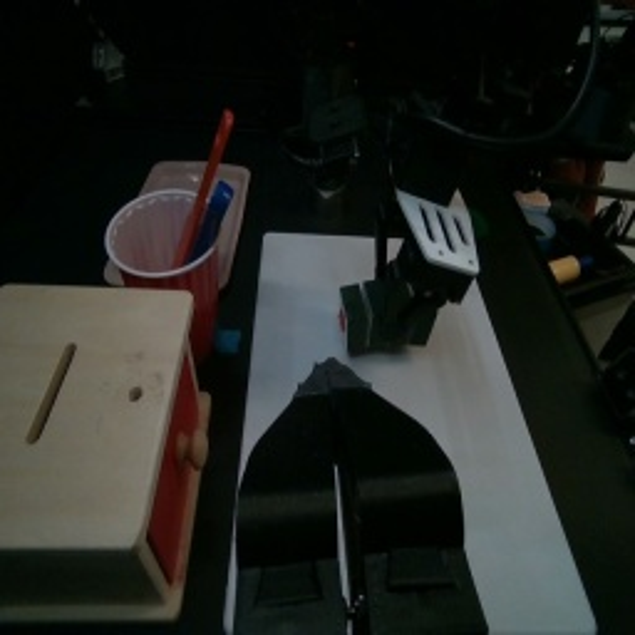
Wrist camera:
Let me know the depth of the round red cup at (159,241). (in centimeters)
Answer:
about 36.1 centimeters
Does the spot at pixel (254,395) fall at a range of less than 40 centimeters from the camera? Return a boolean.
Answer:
true
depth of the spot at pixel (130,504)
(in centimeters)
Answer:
about 19.3 centimeters
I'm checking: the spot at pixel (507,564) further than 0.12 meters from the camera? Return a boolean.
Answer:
true
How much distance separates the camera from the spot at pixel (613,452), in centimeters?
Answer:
about 33.5 centimeters
